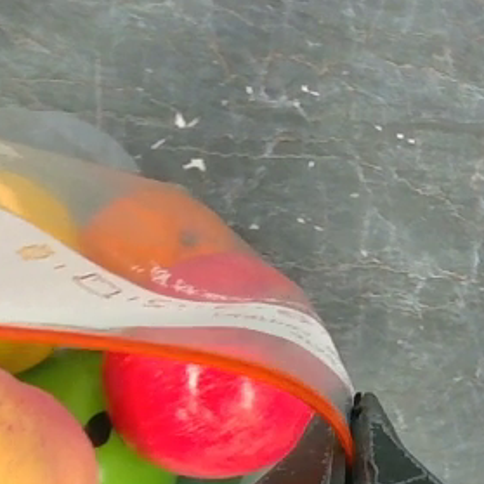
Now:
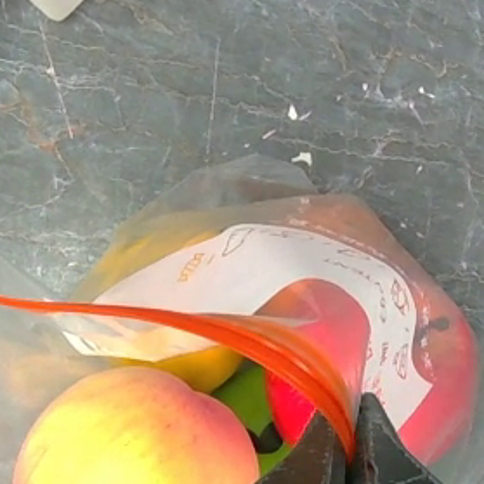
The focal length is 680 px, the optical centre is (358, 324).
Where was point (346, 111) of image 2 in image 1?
[232, 115]
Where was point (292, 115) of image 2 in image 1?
[180, 123]
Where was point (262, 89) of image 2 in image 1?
[147, 100]
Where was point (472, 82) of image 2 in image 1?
[353, 77]
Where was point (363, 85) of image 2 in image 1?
[247, 89]
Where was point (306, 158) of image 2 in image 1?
[198, 164]
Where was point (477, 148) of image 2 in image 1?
[365, 140]
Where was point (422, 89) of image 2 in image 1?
[305, 87]
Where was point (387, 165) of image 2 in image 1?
[279, 164]
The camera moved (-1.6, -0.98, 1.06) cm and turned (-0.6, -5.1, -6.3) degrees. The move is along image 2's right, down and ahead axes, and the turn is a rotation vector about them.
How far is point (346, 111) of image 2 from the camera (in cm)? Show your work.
Same point in image 1: (232, 115)
Lens distortion: small
Corrected for the turn = (232, 115) rotated by (0.6, 5.1, 6.3) degrees = (317, 100)
Disparity in x = 317 - 346 = -29 px
Pixels from centre = 317 - 358 = -41 px
Depth = (focal length * move right - pixels from centre * move ahead) / disparity = (680 * (-1.6) - (-41) * 1.06) / (-29) = (-1088 - (-43.46)) / (-29) = -1044.54 / (-29) = 36.0 cm
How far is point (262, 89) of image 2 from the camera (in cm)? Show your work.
Same point in image 1: (147, 100)
Lens distortion: small
Corrected for the turn = (147, 100) rotated by (0.6, 5.1, 6.3) degrees = (236, 79)
Disparity in x = 236 - 262 = -26 px
Pixels from centre = 236 - 358 = -122 px
Depth = (focal length * move right - pixels from centre * move ahead) / disparity = (680 * (-1.6) - (-122) * 1.06) / (-26) = (-1088 - (-129.32)) / (-26) = -958.68 / (-26) = 36.9 cm
